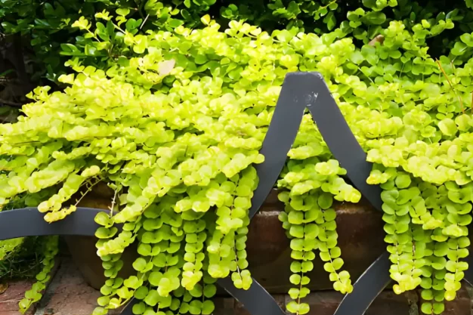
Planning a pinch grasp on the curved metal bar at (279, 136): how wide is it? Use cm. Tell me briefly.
Best guess: 3.0 cm.

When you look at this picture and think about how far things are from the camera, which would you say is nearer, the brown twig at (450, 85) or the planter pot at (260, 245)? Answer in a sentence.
It looks like the planter pot is nearer.

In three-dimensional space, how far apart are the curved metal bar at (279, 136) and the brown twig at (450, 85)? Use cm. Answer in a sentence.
It's about 27.3 cm.

